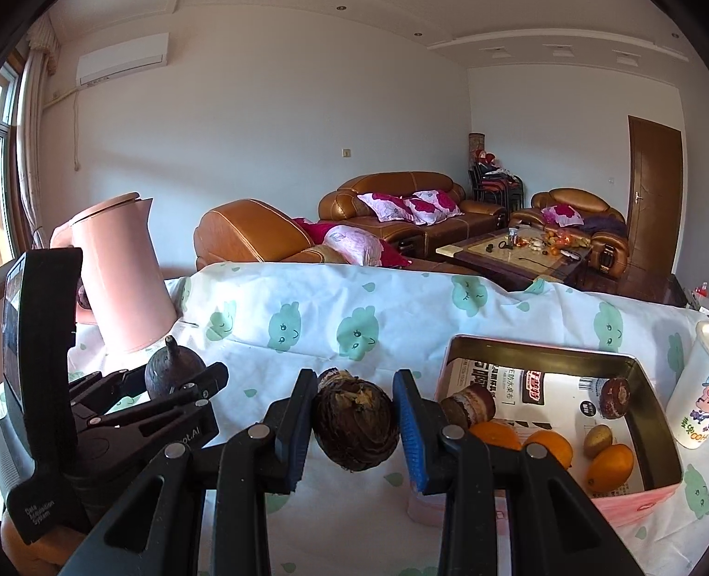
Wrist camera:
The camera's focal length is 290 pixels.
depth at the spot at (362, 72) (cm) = 247.8
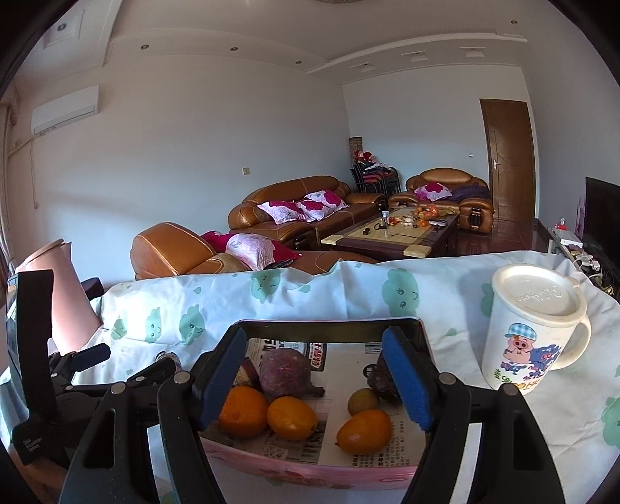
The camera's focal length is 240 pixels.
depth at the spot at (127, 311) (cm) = 33.7
